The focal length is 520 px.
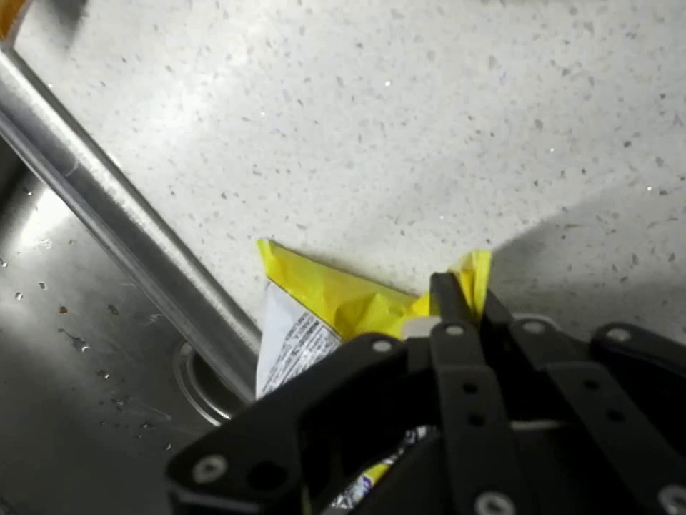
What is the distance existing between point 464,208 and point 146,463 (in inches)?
21.01

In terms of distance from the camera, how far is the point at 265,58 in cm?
19.0

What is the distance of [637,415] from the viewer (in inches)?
3.35

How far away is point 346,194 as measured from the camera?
203 millimetres

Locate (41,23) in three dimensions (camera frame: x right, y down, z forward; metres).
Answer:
(-0.126, -0.098, 0.223)

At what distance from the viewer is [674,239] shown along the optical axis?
164 mm

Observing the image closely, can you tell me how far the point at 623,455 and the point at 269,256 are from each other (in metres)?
0.168

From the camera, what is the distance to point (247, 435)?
0.304 ft

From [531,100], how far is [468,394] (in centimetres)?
10.7

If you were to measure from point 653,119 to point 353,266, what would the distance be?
0.119m

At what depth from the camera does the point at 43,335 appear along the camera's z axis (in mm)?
560

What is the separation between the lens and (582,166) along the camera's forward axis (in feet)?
0.541

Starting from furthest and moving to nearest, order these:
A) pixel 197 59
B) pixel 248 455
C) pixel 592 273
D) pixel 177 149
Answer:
pixel 177 149 → pixel 197 59 → pixel 592 273 → pixel 248 455

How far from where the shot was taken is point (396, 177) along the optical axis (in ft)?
0.629

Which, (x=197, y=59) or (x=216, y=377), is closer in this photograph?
(x=197, y=59)

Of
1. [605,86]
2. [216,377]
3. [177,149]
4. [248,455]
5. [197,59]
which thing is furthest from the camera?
[216,377]

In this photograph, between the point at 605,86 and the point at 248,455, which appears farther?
the point at 605,86

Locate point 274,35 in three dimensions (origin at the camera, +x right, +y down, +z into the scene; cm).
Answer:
(-2.4, -7.9, 18.6)

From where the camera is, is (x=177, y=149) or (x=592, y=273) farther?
(x=177, y=149)

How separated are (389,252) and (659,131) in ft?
0.332

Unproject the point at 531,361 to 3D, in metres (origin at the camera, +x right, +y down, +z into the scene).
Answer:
(0.040, 0.022, 0.109)

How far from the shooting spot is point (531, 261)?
18.6 centimetres

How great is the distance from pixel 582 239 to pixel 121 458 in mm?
559
